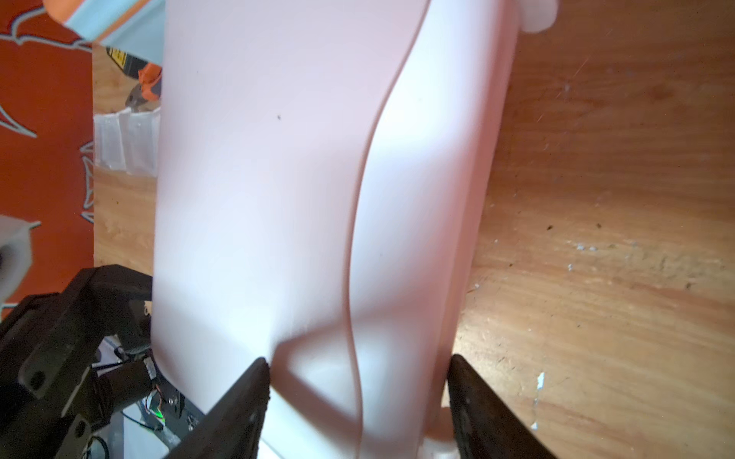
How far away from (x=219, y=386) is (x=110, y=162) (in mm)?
563

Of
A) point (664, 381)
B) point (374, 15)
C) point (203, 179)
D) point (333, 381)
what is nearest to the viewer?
point (374, 15)

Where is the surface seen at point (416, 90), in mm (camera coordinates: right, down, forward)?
(14, -31, 63)

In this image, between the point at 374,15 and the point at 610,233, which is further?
the point at 610,233

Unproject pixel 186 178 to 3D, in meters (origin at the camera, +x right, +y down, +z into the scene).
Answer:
(-0.078, -0.019, 0.115)

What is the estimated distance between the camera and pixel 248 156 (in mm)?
93

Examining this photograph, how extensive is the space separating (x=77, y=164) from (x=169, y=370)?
69.2 centimetres

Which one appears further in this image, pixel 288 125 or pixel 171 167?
pixel 171 167

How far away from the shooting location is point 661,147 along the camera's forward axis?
15.7 centimetres

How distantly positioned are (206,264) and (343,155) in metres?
0.081

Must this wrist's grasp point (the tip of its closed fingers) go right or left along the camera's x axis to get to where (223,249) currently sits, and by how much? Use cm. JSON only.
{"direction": "left", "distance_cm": 5.6}

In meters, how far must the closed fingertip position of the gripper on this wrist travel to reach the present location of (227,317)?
0.059

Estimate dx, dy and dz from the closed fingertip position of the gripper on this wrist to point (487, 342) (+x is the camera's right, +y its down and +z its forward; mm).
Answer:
(101, 38, 111)

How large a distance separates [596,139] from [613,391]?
0.517ft

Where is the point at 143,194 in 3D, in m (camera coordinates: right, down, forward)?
(-0.391, -0.051, 0.465)

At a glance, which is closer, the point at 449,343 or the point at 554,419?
the point at 449,343

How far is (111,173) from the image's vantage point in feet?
1.719

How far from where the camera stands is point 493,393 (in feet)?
0.244

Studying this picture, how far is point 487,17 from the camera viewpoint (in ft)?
0.190

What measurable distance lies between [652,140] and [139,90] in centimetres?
62.7

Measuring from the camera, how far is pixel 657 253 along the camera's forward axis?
6.29 inches

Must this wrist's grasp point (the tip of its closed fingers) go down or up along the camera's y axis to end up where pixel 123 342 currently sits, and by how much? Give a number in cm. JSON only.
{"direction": "down", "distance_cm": 2.6}

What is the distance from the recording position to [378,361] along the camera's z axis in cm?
8.0

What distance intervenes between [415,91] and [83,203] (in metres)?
0.814

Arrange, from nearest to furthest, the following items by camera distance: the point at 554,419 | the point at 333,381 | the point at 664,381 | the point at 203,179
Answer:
the point at 333,381, the point at 203,179, the point at 664,381, the point at 554,419

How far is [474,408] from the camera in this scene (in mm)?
73

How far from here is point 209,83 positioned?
0.103 metres
